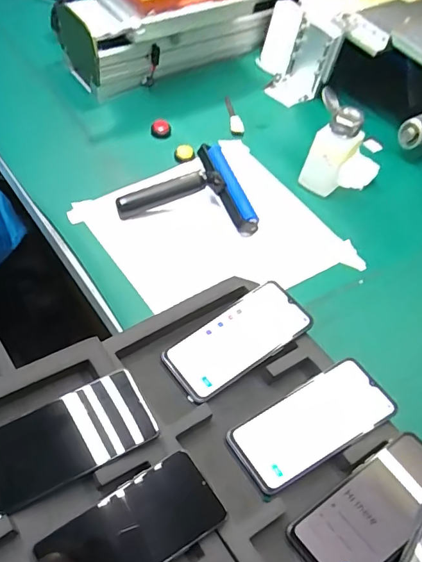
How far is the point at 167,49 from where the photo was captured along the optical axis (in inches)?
32.90

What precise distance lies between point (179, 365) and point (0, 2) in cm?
87.0

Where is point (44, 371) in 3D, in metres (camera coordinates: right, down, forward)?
(-0.159, 0.087, 0.393)

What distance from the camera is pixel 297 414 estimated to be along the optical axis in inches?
18.12

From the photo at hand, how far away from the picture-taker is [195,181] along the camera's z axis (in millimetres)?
653

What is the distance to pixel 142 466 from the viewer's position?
1.226ft

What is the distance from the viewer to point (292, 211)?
2.363ft

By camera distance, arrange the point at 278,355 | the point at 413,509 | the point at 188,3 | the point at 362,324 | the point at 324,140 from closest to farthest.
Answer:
the point at 413,509
the point at 278,355
the point at 362,324
the point at 324,140
the point at 188,3

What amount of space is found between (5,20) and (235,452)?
93.4cm

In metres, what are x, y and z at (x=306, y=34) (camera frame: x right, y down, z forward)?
(0.143, -0.380, 0.876)

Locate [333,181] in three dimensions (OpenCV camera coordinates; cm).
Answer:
(16.7, -12.5, 71.6)

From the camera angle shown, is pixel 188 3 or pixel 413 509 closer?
pixel 413 509

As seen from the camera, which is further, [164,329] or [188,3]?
[188,3]

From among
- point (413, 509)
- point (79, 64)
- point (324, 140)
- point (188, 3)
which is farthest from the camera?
point (79, 64)

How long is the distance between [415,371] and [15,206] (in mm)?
796

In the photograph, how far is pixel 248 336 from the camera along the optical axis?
1.657 feet

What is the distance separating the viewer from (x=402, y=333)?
1.967 feet

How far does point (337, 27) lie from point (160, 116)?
0.30 meters

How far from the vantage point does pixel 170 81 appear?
867mm

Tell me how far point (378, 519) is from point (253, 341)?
216 millimetres

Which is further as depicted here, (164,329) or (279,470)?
(164,329)

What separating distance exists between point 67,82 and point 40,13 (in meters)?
0.19

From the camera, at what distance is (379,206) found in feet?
2.46
